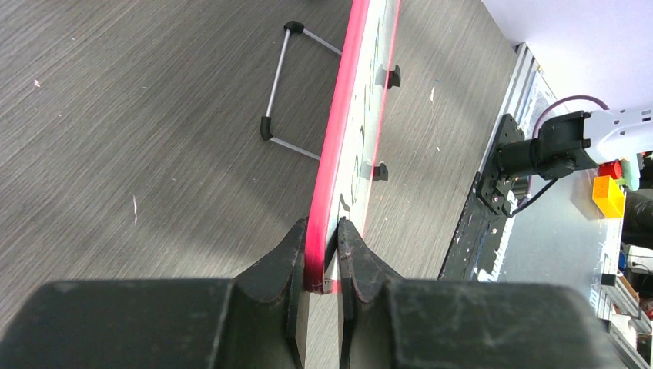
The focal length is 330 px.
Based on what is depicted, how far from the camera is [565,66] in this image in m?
0.726

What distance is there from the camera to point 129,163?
291 millimetres

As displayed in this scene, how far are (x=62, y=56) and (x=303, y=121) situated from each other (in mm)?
229

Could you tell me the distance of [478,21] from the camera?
63.5 cm

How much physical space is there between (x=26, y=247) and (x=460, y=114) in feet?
1.901

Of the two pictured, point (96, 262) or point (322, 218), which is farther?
point (96, 262)

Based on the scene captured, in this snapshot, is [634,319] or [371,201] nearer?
[371,201]

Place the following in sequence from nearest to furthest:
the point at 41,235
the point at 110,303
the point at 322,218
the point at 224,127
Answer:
the point at 110,303 < the point at 322,218 < the point at 41,235 < the point at 224,127

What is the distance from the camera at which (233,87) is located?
351 mm

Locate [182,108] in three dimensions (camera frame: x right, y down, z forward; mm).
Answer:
(-139, -76, 321)

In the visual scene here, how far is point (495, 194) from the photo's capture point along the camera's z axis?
57.4cm

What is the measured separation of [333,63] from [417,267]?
301 mm

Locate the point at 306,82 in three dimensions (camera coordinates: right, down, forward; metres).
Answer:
(-0.024, -0.126, 0.402)

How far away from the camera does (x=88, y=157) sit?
0.903ft

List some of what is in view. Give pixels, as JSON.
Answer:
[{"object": "thin metal wire stand", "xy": [278, 74]}]

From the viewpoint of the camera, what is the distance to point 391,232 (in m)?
0.447

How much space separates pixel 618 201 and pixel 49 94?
44.20 inches

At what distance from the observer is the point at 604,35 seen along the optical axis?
2.113 ft
